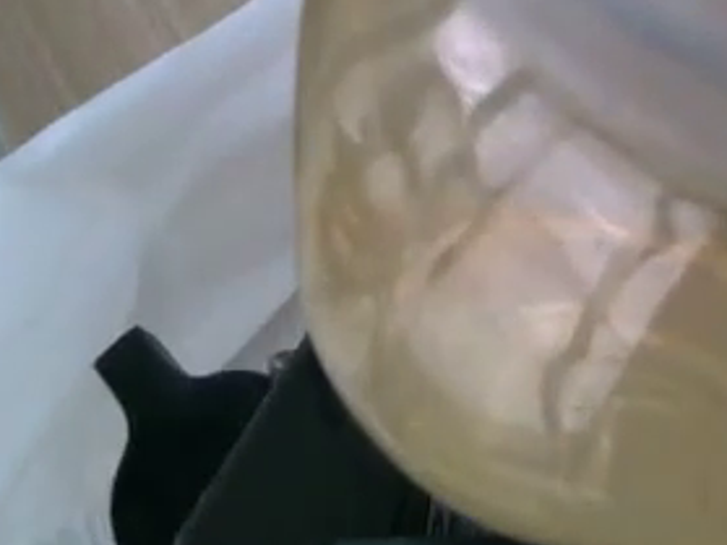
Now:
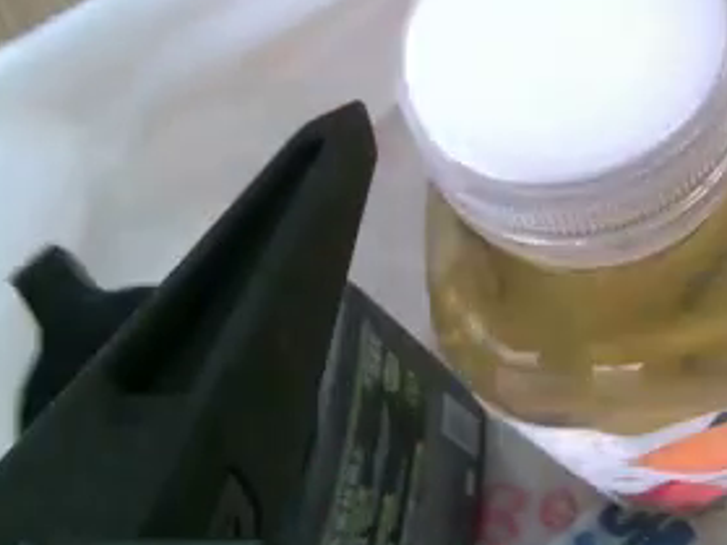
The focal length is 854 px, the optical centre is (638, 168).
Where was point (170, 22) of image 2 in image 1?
[223, 73]
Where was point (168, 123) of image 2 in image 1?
[221, 176]
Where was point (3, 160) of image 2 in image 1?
[61, 223]
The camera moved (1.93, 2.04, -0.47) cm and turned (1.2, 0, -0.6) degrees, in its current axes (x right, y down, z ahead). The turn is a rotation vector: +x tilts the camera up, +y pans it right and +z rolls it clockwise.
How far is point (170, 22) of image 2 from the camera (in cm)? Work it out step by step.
In image 1: (223, 73)
Lens distortion: small
Without the rotation = (223, 73) rotated by (-1.2, 0, 0.6) degrees = (225, 87)
Disparity in y = 87 − 22 = 65 px
Pixels from centre = 87 − 168 = -81 px
Depth = (focal length × move down − pixels from centre × move ahead) / disparity = (854 × 2.04 − (-81) × (-0.47)) / 65 = (1742.16 − 38.07) / 65 = 1704.09 / 65 = 26.2 cm
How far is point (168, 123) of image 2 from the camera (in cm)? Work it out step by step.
In image 1: (221, 176)
Lens distortion: small
Without the rotation = (221, 176) rotated by (-1.2, 0, 0.6) degrees = (221, 190)
Disparity in y = 190 − 123 = 67 px
Pixels from centre = 190 − 168 = 22 px
Depth = (focal length × move down − pixels from centre × move ahead) / disparity = (854 × 2.04 − 22 × (-0.47)) / 67 = (1742.16 − (-10.34)) / 67 = 1752.5 / 67 = 26.2 cm
